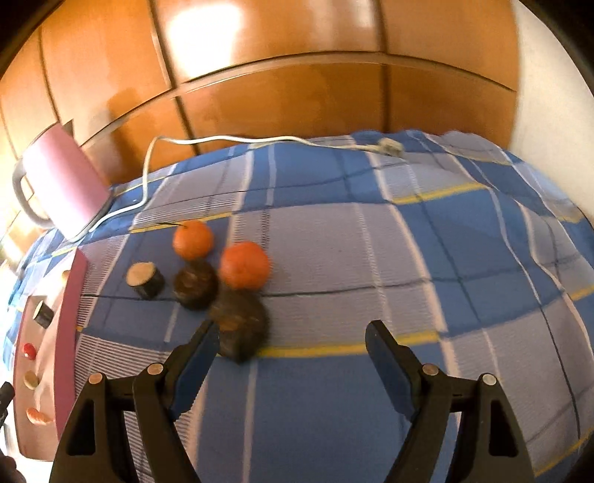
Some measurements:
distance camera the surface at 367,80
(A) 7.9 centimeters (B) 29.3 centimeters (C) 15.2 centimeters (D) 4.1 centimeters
B

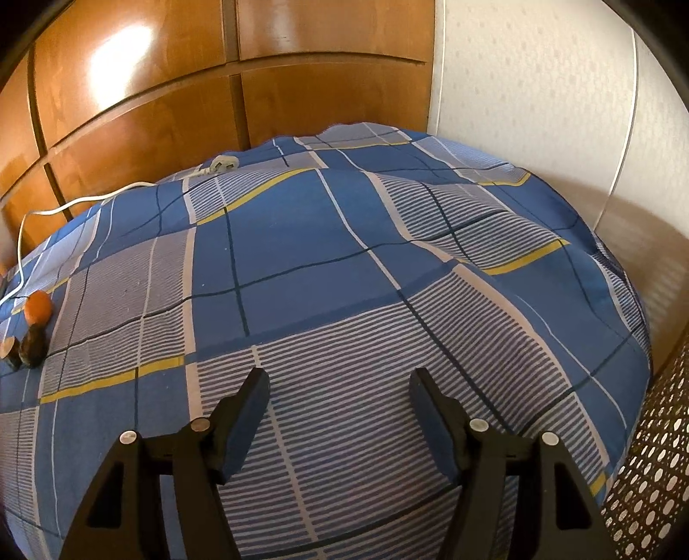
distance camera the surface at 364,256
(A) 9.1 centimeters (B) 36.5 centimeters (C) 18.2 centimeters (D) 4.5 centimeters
C

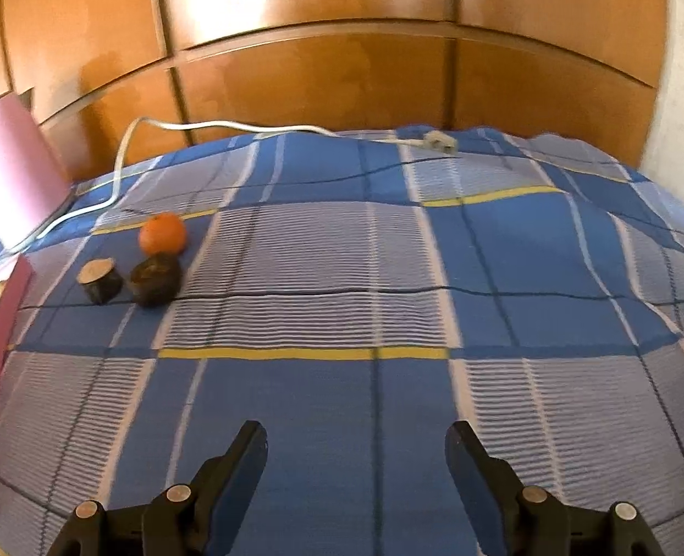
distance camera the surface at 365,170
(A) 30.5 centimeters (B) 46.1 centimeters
A

